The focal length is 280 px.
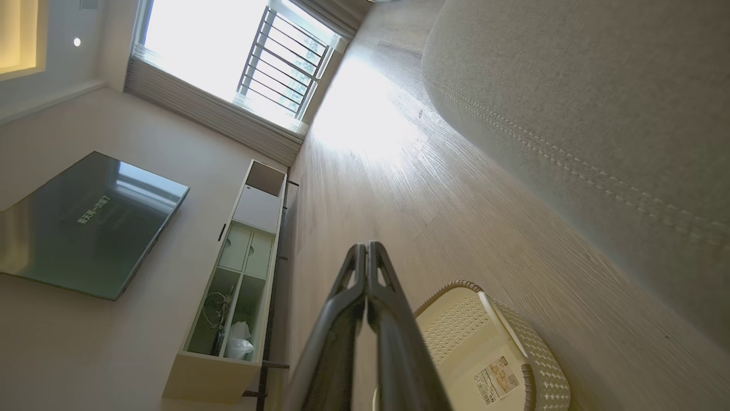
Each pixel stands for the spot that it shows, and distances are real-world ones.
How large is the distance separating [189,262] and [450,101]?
205.8 centimetres

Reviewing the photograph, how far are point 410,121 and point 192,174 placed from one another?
2279mm

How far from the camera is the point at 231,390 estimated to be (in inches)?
50.81

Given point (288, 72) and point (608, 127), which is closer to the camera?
point (608, 127)

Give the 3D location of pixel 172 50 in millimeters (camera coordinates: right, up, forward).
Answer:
(-2116, 1697, 3056)

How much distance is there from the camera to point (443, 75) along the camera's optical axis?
1.239ft

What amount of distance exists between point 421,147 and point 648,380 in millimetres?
833

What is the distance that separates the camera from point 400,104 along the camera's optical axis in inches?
52.89

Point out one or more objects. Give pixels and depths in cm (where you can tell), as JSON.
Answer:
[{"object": "low TV cabinet", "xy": [240, 274], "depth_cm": 159.0}, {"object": "television", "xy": [86, 223], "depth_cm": 162.2}, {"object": "basket", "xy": [502, 354]}]

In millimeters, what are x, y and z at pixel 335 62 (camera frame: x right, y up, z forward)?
(-340, 1684, 3353)

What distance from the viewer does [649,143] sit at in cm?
14.1

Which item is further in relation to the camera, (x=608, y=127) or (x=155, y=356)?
(x=155, y=356)

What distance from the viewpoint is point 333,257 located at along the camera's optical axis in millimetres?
1388

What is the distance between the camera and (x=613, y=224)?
0.186 m

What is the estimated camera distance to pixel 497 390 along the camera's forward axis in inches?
19.09

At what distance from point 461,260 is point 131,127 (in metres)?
3.278

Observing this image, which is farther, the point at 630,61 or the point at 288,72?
the point at 288,72

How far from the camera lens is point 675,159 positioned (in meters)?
0.131
